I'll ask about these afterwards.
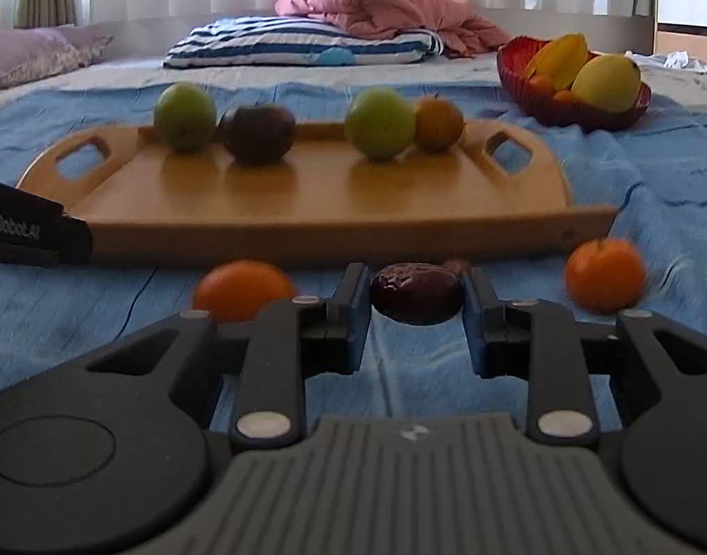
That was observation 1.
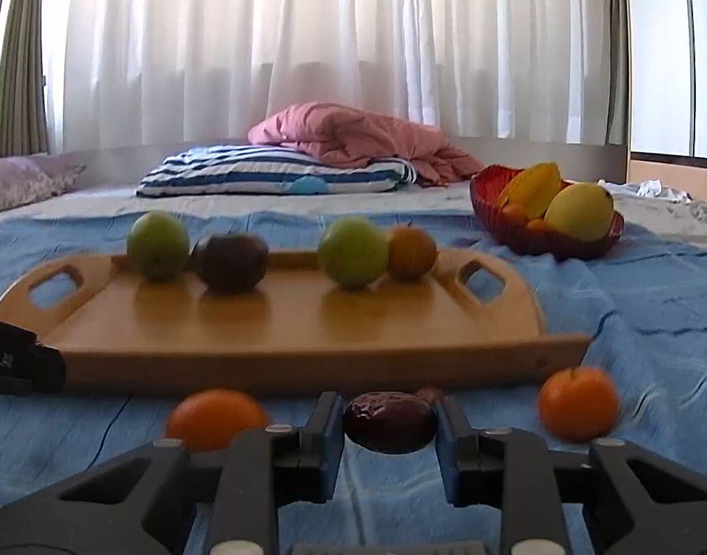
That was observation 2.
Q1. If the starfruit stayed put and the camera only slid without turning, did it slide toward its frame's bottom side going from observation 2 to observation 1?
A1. yes

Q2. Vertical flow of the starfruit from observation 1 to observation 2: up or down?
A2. down

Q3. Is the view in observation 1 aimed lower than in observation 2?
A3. yes

